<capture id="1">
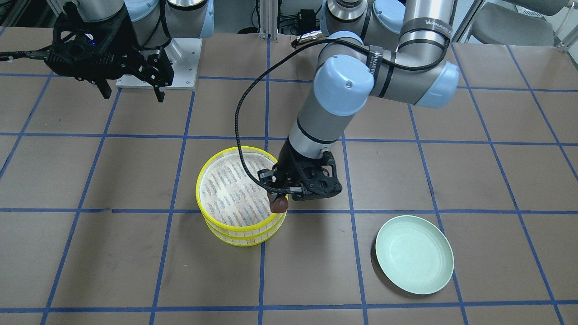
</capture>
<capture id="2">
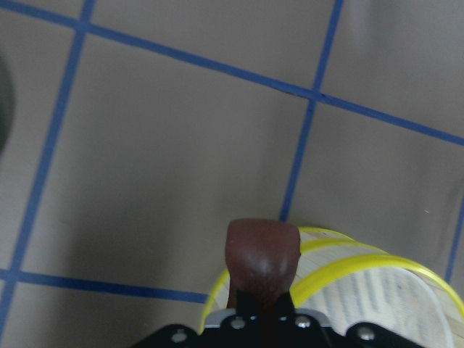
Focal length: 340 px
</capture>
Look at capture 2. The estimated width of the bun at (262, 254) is 33 millimeters.
